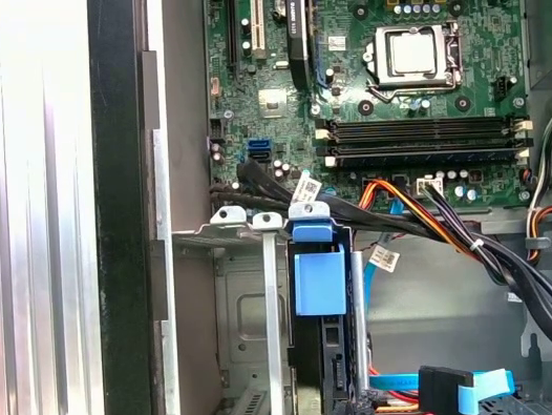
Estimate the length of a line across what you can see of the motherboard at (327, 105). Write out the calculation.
True span ~ 24.3 cm
Edge pixels: (210, 105), (526, 105)
Apparent span = 526 - 210 = 316 px
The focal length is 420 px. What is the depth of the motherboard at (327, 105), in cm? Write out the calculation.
Distance from the camera = focal length * true span / apparent span = 420 * 24.3 / 316 = 32.3 cm
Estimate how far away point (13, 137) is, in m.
0.333
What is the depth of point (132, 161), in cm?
15.8
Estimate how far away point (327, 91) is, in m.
0.318
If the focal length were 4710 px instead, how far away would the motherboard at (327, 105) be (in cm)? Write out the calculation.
Distance from the camera = focal length * true span / apparent span = 4710 * 24.3 / 316 = 362.2 cm
